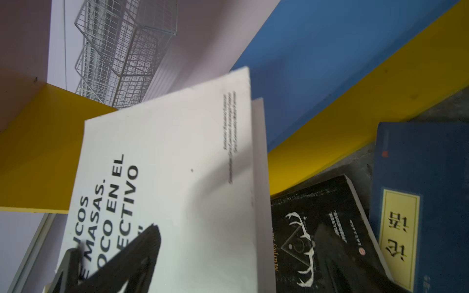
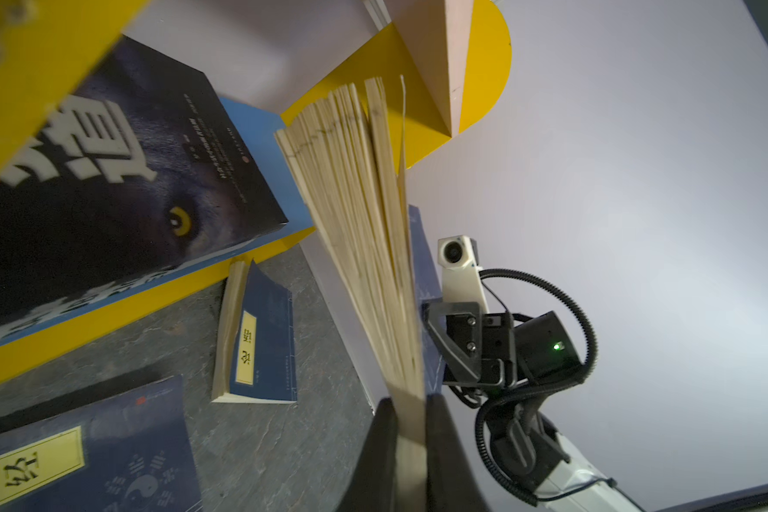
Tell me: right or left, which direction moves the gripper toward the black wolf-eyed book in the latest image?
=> left
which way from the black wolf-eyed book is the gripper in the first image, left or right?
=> left
